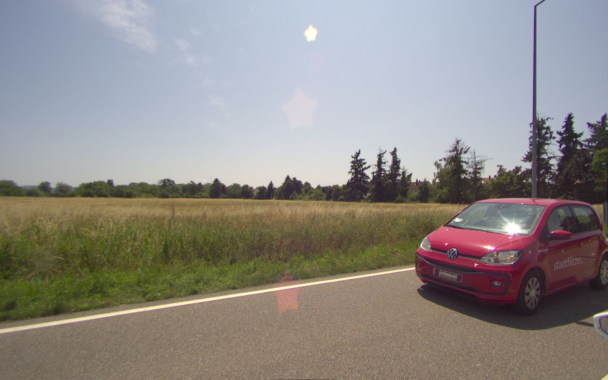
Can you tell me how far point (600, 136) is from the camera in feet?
227

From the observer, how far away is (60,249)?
5.33 m

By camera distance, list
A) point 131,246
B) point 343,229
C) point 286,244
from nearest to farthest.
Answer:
point 131,246 < point 286,244 < point 343,229

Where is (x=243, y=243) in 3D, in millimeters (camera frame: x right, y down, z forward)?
(-1366, 1065, 6740)

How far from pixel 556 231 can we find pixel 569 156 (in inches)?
3509

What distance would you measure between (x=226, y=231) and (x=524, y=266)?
17.7ft

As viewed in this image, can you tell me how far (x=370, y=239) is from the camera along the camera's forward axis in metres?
8.52

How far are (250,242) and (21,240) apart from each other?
3.79 m

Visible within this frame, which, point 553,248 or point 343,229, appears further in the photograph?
point 343,229

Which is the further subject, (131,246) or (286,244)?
(286,244)

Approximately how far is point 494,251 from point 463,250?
46 centimetres

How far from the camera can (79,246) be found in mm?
5470

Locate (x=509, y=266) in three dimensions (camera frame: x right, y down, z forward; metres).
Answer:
(2.85, 1.00, 4.38)

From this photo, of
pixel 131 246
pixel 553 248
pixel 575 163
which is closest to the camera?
pixel 553 248

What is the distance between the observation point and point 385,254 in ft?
23.2

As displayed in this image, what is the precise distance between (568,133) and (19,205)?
3960 inches

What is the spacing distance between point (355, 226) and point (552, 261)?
4.46 metres

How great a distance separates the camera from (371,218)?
1098 cm

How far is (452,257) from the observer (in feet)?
17.1

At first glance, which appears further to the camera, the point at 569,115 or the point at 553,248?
the point at 569,115

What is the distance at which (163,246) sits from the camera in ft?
20.3

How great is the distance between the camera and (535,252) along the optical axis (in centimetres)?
453

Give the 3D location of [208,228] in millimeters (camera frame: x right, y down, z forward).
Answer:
(-2401, 844, 7629)
